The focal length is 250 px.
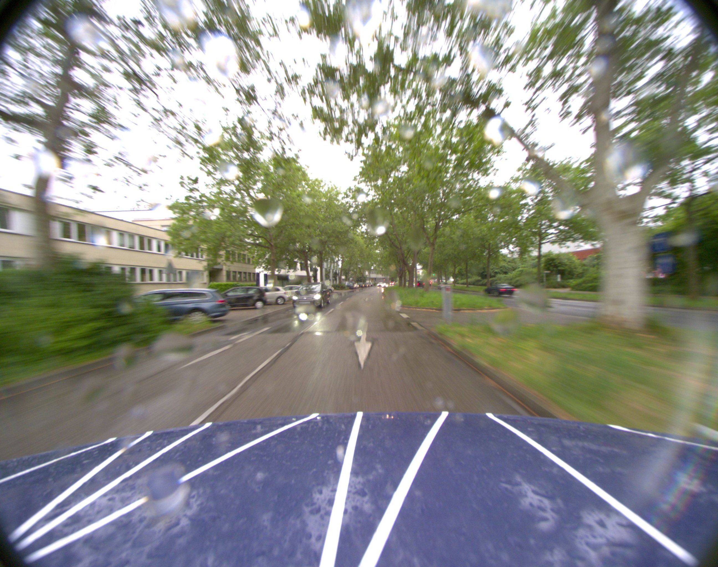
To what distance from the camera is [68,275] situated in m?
5.90

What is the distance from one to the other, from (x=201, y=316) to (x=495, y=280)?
54.5 metres

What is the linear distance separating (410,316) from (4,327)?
1165 centimetres

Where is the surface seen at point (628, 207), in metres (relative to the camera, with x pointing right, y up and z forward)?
(6.03, 1.78, 5.68)

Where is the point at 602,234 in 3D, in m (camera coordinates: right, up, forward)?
(5.69, 1.22, 5.92)

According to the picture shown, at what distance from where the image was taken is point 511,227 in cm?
2698

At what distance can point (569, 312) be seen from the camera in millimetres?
13944

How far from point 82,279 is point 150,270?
25.9 meters

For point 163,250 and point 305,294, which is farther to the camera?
point 163,250

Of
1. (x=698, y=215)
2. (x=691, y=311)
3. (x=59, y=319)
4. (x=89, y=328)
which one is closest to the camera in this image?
(x=59, y=319)

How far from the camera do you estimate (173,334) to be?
7.91 metres

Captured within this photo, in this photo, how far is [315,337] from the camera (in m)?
7.68

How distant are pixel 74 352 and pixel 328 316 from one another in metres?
8.20

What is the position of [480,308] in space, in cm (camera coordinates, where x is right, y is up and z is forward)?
(670, -122, 1407)

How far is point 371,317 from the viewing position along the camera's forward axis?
1143cm

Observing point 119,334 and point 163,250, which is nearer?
point 119,334

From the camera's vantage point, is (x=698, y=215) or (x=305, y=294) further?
(x=698, y=215)

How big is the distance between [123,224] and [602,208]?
28940mm

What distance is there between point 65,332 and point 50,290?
1.15 m

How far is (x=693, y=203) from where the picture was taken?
16.0 metres

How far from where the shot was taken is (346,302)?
19894mm

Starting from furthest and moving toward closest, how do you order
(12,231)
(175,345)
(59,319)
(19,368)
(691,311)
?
(12,231)
(691,311)
(175,345)
(59,319)
(19,368)

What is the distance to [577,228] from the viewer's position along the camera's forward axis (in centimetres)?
2203
